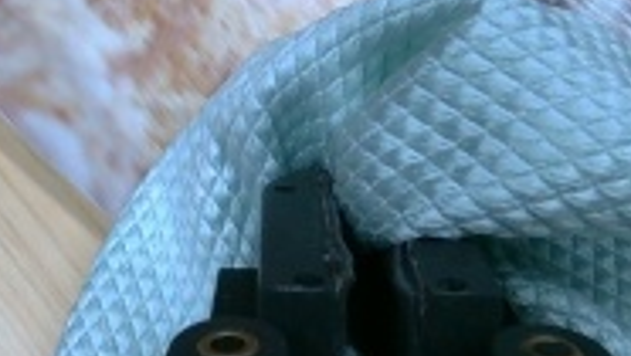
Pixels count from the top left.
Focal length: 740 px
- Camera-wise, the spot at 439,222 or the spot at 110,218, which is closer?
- the spot at 439,222
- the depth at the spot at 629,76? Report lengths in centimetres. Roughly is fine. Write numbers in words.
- nine centimetres
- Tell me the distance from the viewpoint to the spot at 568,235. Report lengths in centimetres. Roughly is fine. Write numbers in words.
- nine centimetres
